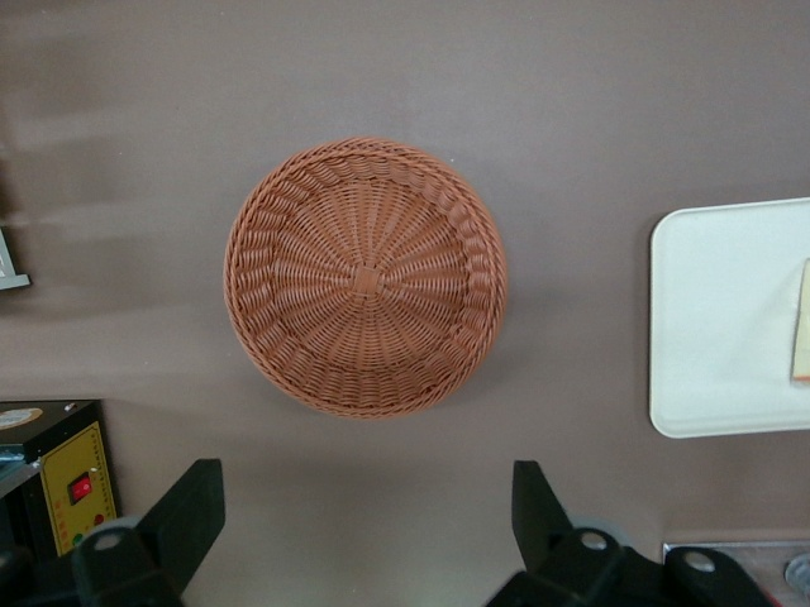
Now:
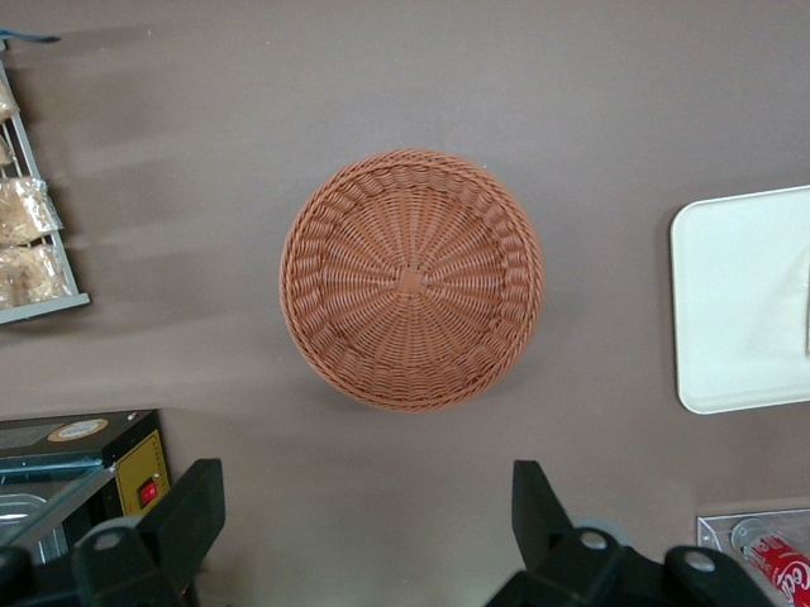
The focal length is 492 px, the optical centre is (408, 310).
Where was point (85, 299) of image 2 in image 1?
[24, 280]
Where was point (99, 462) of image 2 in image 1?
[20, 457]
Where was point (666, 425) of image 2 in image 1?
[635, 446]
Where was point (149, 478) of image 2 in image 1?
[84, 473]
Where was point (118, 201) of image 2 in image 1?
[60, 178]
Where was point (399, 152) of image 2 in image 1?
[355, 140]
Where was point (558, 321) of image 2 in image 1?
[525, 331]
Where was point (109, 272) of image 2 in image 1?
[51, 253]
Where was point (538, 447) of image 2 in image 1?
[498, 462]
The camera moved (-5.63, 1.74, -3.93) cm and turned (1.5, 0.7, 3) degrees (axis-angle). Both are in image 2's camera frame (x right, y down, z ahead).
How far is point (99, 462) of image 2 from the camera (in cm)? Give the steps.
Match in image 1: (20, 457)
Lens distortion: small
Corrected for the turn = (20, 457) rotated by (-1.5, -0.7, -3) degrees = (15, 493)
Shift in x = 15 - 99 = -84 px
Pixels from centre = 15 - 408 = -393 px
Depth = (focal length × move right - pixels from centre × move ahead) / shift = (492 × (-5.63) - (-393) × (-3.93)) / (-84) = (-2769.96 - 1544.49) / (-84) = -4314.45 / (-84) = 51.4 cm
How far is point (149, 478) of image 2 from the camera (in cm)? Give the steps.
Match in image 1: (84, 473)
Lens distortion: small
Corrected for the turn = (84, 473) rotated by (-1.5, -0.7, -3) degrees = (82, 506)
Shift in x = 82 - 149 = -67 px
Pixels from centre = 82 - 408 = -326 px
Depth = (focal length × move right - pixels from centre × move ahead) / shift = (492 × (-5.63) - (-326) × (-3.93)) / (-67) = (-2769.96 - 1281.18) / (-67) = -4051.14 / (-67) = 60.5 cm
